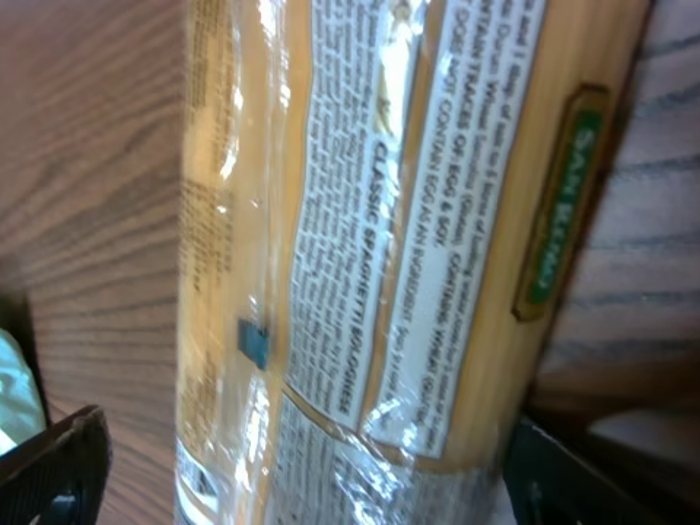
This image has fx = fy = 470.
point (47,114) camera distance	184 mm.
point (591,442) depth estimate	94 mm.
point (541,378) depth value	97 mm.
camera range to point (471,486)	93 mm.
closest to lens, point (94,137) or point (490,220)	Point (490,220).
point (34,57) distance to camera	181 mm.
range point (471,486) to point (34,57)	217 mm.
